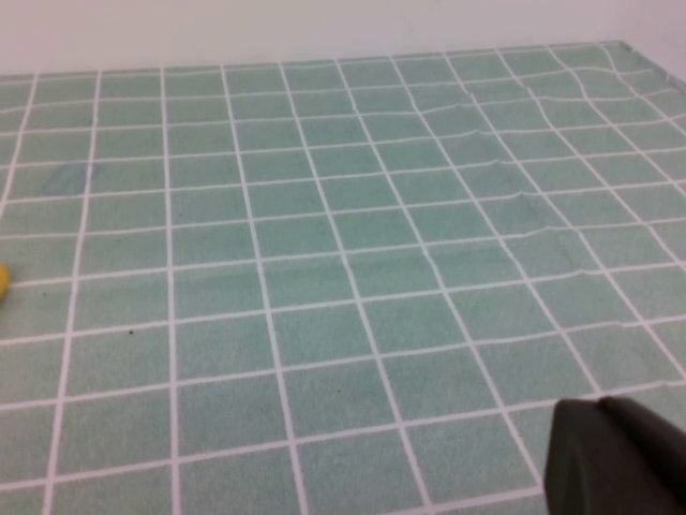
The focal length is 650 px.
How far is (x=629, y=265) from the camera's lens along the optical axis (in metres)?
0.371

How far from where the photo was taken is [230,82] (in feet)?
1.681

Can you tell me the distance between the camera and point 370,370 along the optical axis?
30.3 cm

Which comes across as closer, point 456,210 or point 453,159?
point 456,210

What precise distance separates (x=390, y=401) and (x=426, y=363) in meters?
0.030

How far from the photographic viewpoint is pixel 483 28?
567 mm

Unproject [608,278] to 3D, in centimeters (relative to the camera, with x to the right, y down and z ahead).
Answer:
(14.8, 0.3, 36.1)

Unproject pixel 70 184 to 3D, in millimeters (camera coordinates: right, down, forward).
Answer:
(-165, -54, 400)

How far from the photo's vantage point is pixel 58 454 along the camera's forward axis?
26.3 cm

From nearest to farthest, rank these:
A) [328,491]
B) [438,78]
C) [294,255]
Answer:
[328,491], [294,255], [438,78]

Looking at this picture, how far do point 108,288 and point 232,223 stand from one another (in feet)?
0.263

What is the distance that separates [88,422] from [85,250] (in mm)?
115

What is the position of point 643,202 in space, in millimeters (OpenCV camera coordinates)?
(193, -45, 418)

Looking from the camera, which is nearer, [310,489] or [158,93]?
[310,489]

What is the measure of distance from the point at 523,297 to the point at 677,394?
8.4 centimetres

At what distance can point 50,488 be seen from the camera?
25.1cm

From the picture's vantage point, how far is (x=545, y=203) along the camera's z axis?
41.3 cm

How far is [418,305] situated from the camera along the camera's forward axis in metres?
0.338

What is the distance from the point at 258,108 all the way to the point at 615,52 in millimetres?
337

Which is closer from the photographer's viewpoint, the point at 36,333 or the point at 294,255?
the point at 36,333

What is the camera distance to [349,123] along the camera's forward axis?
18.68 inches

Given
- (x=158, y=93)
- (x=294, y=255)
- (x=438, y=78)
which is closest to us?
(x=294, y=255)

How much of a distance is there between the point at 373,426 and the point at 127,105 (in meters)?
0.319
